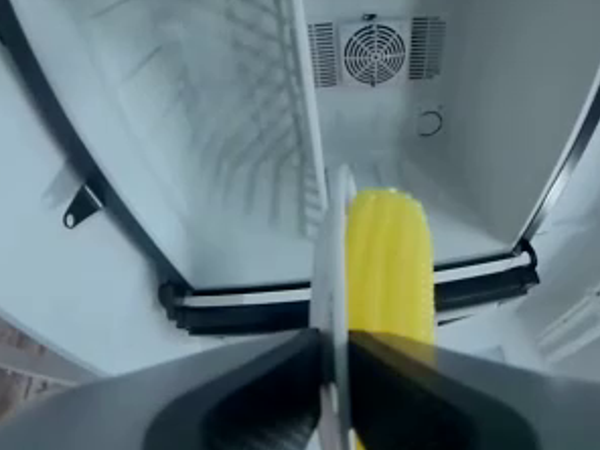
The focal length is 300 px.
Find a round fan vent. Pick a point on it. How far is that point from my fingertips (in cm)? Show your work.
Where the fingertips would meet: at (363, 323), depth ≈ 11.0 cm
Round fan vent: at (373, 51), depth ≈ 37.4 cm
Ahead = object depth - fingertip depth = 37.4 - 11.0 = 26.4 cm
Right of the fingertips ≈ 3.3 cm
Down from the fingertips ≈ -22.4 cm
Distance = sqrt(ahead^2 + right^2 + down^2) = sqrt(26.4^2 + 3.3^2 + (-22.4)^2) = 34.8 cm
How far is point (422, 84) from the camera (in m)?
0.420
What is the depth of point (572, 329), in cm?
202.7
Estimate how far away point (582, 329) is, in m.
1.911
